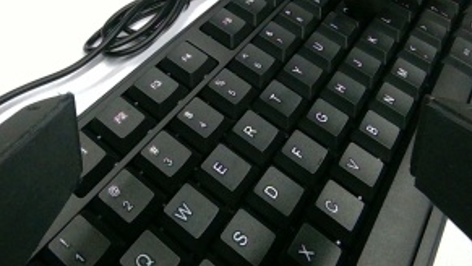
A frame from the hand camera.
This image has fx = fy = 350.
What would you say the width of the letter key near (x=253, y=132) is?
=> 17 mm wide.
